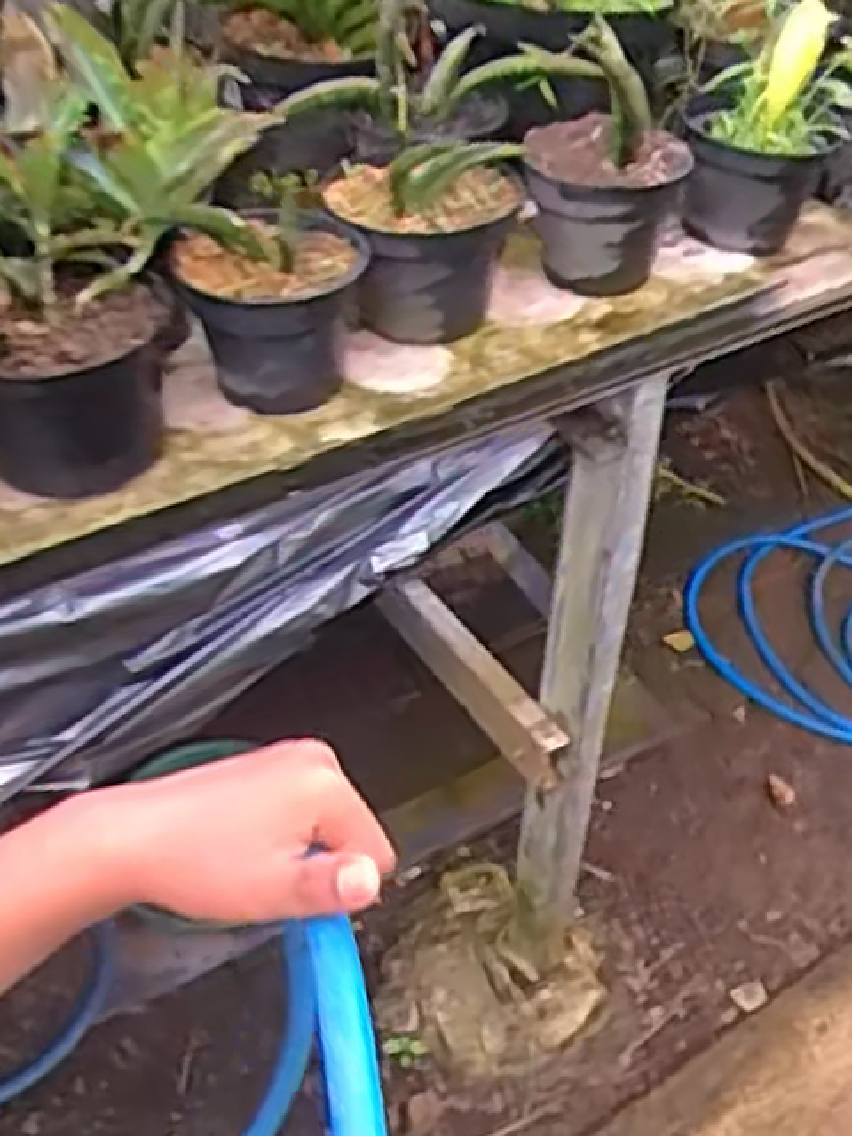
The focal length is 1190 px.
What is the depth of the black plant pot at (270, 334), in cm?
76.2
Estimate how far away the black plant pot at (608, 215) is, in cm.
90.3
